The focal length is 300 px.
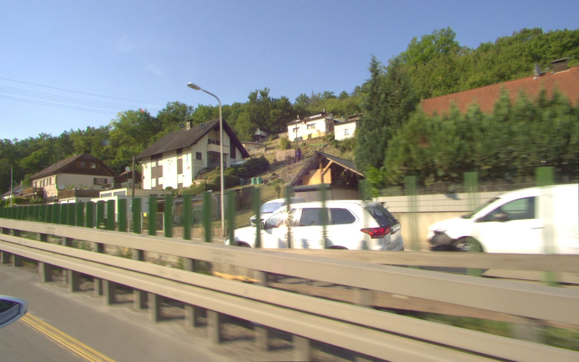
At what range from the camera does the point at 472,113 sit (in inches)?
390

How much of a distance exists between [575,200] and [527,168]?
2.78 meters

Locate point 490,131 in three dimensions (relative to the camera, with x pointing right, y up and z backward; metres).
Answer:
(6.36, 1.68, -9.37)

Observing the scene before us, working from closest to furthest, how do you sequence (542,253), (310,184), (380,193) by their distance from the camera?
(542,253)
(380,193)
(310,184)

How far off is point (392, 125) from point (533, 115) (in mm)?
7925

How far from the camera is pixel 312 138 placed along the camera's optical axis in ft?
199

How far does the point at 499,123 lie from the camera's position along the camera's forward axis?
926 centimetres

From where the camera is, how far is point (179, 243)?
13.5m

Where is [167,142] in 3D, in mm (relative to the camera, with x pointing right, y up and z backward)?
(-19359, 6777, -46991)

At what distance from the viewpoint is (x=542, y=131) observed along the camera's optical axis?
27.9ft

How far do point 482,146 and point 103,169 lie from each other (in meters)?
61.8

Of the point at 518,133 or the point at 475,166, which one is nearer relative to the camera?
the point at 518,133

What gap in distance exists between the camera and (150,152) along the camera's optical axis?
149 ft

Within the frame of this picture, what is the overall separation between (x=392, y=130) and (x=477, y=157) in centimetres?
652

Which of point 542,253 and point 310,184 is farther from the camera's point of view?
point 310,184

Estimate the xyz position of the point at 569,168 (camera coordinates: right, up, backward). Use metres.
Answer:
(8.26, 0.50, -8.74)

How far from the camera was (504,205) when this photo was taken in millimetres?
7145

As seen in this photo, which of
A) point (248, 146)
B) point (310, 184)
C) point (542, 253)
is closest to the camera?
point (542, 253)

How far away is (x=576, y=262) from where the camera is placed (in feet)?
24.1

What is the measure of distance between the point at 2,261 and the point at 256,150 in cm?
5775

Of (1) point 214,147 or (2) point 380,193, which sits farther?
(1) point 214,147

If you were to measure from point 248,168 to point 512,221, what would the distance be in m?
36.7

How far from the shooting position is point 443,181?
1074 cm
